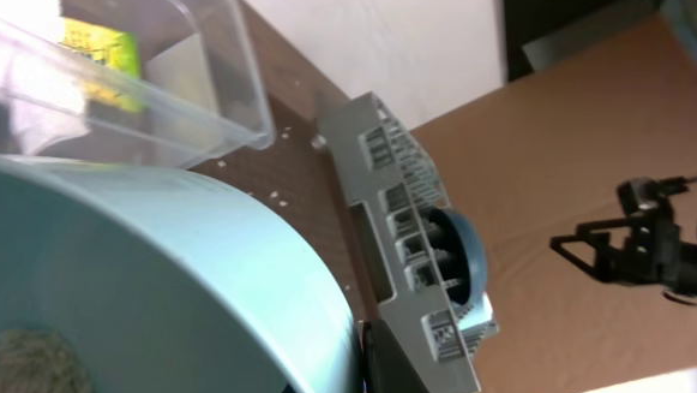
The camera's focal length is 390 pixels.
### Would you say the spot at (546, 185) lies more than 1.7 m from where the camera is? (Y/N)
N

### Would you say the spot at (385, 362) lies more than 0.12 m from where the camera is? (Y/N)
N

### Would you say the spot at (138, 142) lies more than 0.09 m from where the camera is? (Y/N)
Y

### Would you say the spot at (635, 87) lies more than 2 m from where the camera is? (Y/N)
N

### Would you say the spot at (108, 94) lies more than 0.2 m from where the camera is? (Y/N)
N

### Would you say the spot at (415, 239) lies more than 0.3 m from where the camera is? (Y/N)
Y

